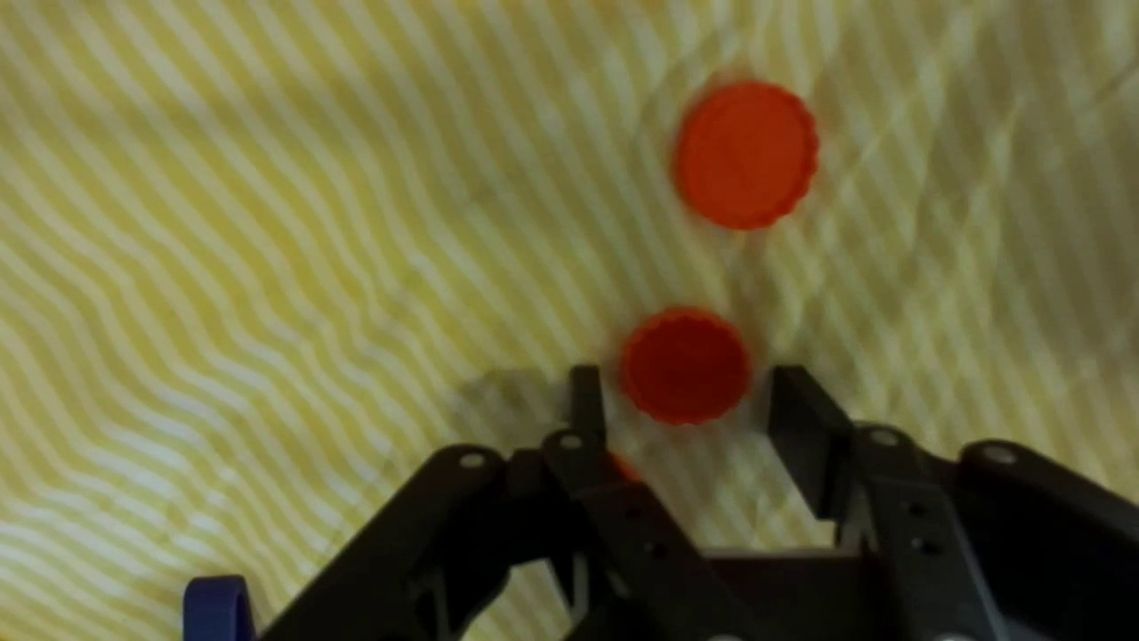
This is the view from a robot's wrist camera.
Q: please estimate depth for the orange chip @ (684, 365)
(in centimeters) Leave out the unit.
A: 15.1
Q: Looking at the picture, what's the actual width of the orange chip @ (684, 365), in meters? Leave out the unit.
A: 0.029
